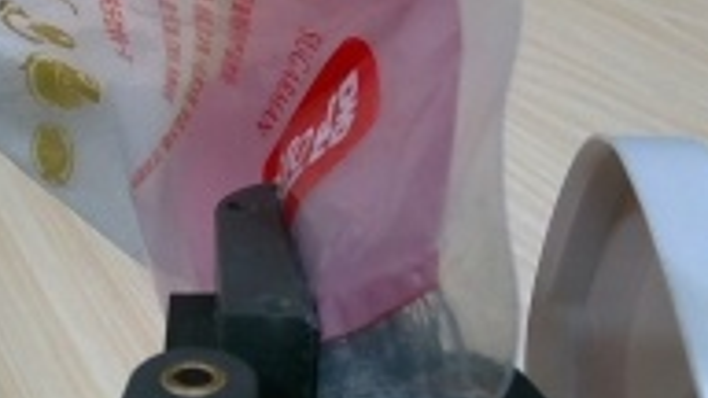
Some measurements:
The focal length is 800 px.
Input: Is the surface at column 636, row 90 further away from the camera than the surface at column 433, row 252?
Output: Yes.
Input: Is the surface at column 49, row 226 further away from the camera than the surface at column 145, row 222?
Output: Yes.
Input: I want to know how far the surface at column 414, row 68 is from the camera.
Output: 88 millimetres.
Input: Tell me the distance from the viewpoint to the surface at column 344, row 197.
Output: 90 millimetres.
